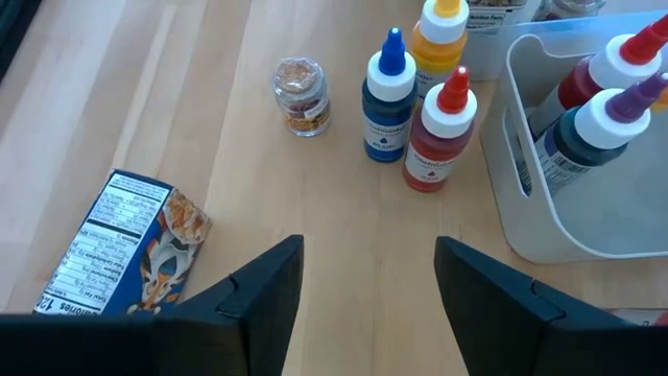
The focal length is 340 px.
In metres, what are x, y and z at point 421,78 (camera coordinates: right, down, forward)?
(0.059, -0.079, 0.237)

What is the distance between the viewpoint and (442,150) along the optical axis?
0.20m

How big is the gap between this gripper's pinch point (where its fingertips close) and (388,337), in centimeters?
14.7

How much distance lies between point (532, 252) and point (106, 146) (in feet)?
1.15

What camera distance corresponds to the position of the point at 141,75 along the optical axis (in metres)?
0.32

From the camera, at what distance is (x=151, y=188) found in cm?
19.9

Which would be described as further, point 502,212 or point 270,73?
point 270,73

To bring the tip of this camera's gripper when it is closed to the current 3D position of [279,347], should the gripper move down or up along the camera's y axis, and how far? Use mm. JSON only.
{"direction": "down", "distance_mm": 18}

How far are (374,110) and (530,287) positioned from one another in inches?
6.17

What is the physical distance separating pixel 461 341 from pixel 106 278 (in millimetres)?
179

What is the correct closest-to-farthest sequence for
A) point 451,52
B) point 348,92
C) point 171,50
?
1. point 451,52
2. point 348,92
3. point 171,50

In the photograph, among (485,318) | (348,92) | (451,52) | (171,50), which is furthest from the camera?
(171,50)

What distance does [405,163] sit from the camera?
0.812 feet

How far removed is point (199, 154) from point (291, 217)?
0.10m

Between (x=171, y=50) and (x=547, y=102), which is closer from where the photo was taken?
(x=547, y=102)

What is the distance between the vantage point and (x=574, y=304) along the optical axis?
0.06 metres

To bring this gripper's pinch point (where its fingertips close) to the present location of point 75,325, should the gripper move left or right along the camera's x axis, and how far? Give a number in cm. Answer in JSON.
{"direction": "left", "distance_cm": 3.8}

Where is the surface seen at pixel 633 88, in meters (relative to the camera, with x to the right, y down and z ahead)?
(0.134, -0.047, 0.152)

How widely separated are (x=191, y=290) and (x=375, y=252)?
14.0 cm

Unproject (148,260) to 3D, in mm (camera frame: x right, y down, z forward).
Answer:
(-110, 40, 196)

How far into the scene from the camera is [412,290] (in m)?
0.24

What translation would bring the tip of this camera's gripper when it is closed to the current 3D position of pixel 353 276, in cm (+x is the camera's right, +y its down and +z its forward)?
(0.2, 4.2, 13.6)

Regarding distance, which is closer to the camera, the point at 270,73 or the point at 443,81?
the point at 443,81

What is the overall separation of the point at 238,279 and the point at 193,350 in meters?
0.03

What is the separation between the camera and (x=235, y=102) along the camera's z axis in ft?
1.00

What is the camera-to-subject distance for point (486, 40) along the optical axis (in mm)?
241

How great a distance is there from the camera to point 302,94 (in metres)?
0.24
